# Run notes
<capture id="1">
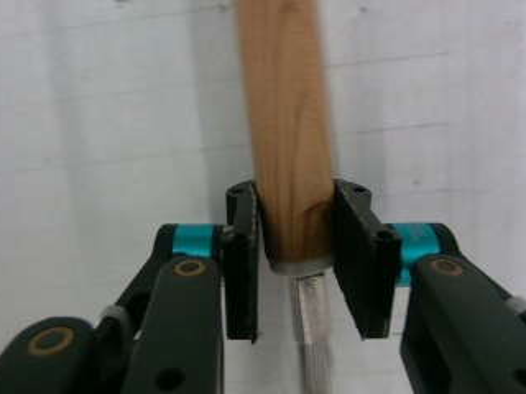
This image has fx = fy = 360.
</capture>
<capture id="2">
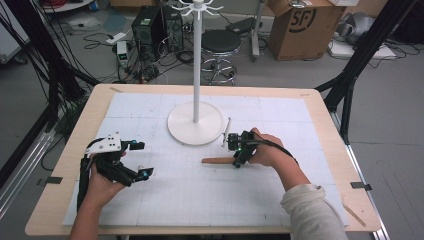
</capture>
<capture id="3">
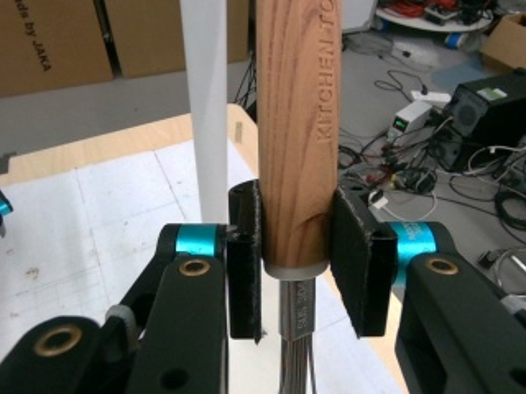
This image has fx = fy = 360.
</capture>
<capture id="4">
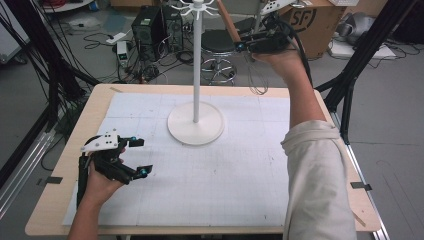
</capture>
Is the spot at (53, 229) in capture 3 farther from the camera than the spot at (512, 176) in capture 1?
Yes.

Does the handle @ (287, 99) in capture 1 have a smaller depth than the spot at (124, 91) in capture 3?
Yes.

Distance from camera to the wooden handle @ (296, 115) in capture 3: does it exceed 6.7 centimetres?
Yes.

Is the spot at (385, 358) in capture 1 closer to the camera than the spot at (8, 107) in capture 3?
Yes.

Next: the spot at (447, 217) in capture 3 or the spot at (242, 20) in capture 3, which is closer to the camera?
spot at (447, 217) in capture 3

